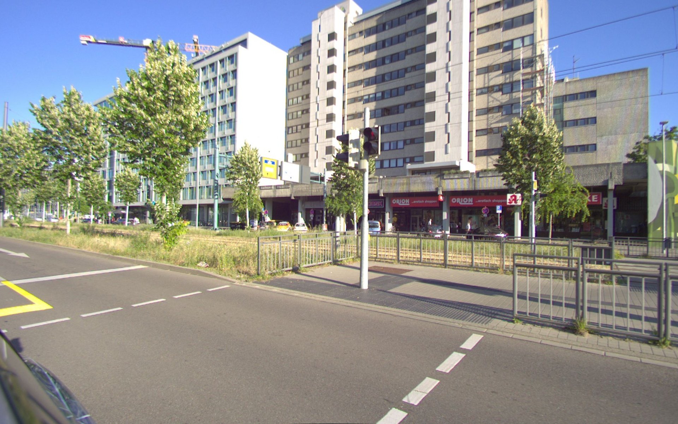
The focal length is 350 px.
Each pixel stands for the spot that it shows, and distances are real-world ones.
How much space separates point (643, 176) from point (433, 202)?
705 inches

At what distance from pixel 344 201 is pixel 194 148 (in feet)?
88.7

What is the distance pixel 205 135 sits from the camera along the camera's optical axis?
43.8ft

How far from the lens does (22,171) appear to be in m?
23.6

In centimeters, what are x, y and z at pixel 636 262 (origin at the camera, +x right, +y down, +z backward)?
(348, 58, -405)

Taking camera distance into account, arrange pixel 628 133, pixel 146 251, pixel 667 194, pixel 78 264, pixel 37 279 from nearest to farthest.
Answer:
pixel 37 279 → pixel 78 264 → pixel 146 251 → pixel 667 194 → pixel 628 133

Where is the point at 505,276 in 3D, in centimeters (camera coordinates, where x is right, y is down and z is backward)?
(419, 156, -858)

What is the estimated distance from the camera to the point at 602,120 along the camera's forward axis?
46.3m

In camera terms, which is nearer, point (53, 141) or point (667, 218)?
point (53, 141)

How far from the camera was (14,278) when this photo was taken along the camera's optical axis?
27.4ft

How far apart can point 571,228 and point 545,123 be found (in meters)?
31.4

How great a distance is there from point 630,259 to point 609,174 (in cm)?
3198

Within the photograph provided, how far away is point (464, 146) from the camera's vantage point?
158 ft

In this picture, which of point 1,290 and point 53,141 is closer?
point 1,290

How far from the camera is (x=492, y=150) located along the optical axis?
154ft

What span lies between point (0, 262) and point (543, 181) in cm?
2107

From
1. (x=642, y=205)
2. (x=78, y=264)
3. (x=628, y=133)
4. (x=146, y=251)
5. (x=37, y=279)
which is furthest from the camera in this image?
(x=628, y=133)

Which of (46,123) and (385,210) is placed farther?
(385,210)

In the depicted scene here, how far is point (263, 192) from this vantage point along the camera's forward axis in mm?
54546

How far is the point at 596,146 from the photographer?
46.6m

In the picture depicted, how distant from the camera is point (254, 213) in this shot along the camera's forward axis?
172 feet

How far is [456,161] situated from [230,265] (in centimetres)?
3909

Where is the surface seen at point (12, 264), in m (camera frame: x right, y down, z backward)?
(-9.74, 1.57, -10.69)
